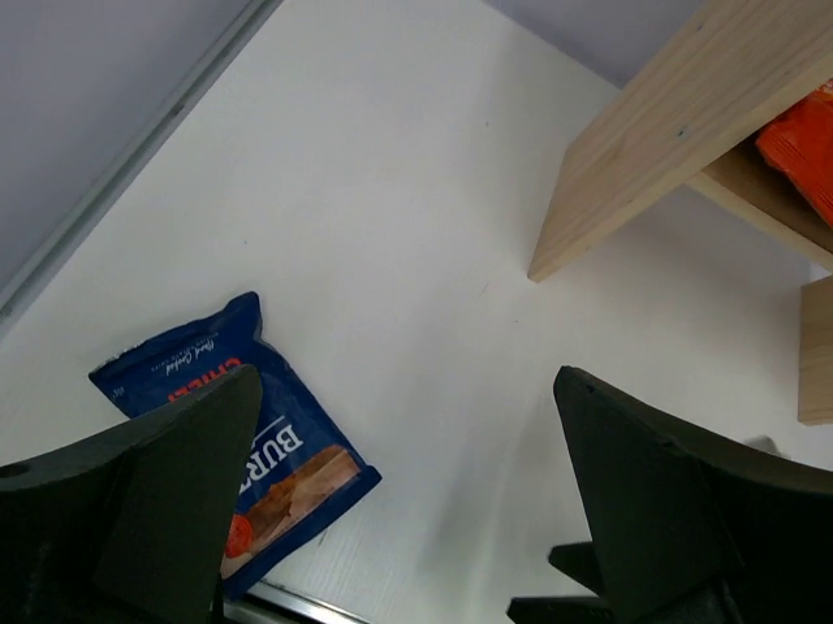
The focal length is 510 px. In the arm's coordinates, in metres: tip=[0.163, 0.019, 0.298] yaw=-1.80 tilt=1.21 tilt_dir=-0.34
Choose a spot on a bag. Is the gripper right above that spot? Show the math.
Bag: pixel (307, 475)
Going straight down, the gripper lands at: (311, 449)
Gap right in the image ≈ -0.002 m
Gap up in the image ≈ -0.020 m
Image right, in the arm's axes = (cos(yaw), sin(yaw)) = (cos(-1.80), sin(-1.80)) = (-0.227, -0.974)
Image up, in the arm's axes = (-sin(yaw), cos(yaw)) = (0.974, -0.227)
Move = gap right * image right + gap up * image up = -0.002 * (-0.227, -0.974) + (-0.020) * (0.974, -0.227) = (-0.019, 0.006) m
New position = tip + move = (0.163, 0.019) + (-0.019, 0.006) = (0.144, 0.025) m
Length of the move = sqrt((-0.019)^2 + 0.006^2) = 0.01992 m
Lined up (within 0.02 m)? 0.01992 < 0.02, so yes
